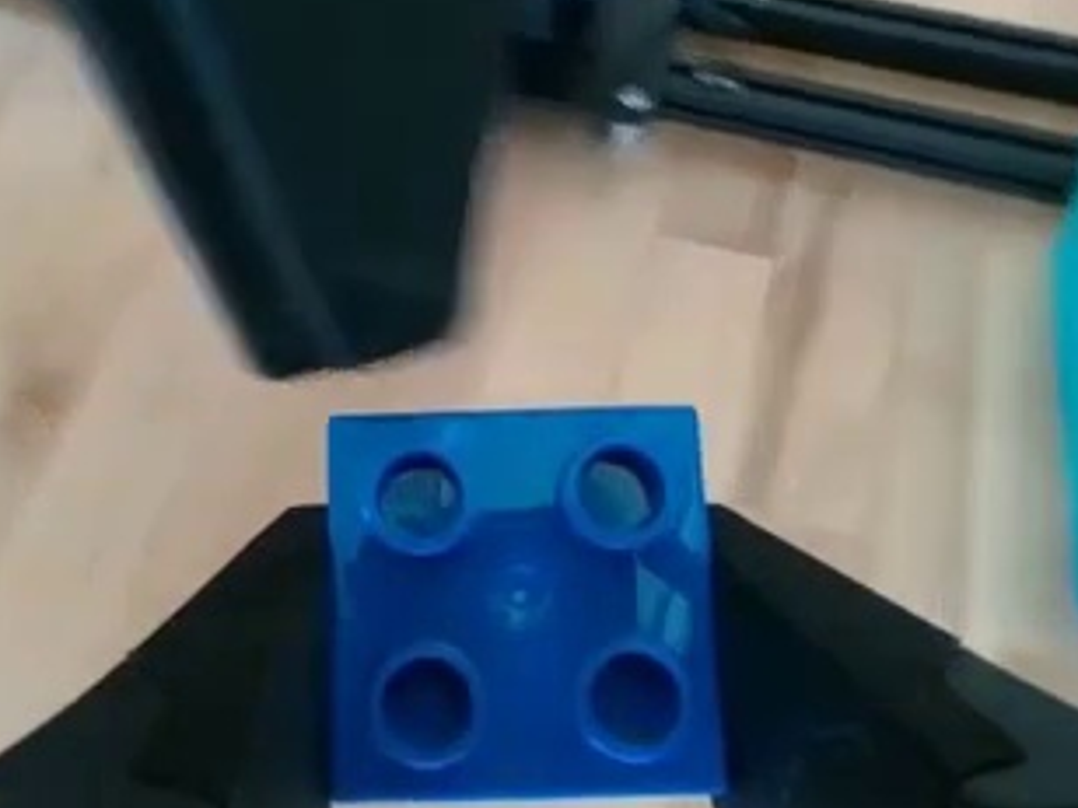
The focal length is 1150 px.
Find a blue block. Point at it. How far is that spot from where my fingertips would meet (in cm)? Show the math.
Where the fingertips would meet: at (526, 575), depth: about 10.9 cm
Blue block: at (519, 519), depth: about 9.7 cm
Forward = object depth - fingertip depth = 9.7 - 10.9 = -1.2 cm
Right of the fingertips: about -0.2 cm
Down from the fingertips: about -0.7 cm
Straight-line distance = sqrt(forward^2 + right^2 + down^2) = sqrt((-1.2)^2 + (-0.2)^2 + (-0.7)^2) = 1.4 cm
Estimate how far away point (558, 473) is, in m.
0.098
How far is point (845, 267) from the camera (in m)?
0.440
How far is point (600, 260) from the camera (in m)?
0.447
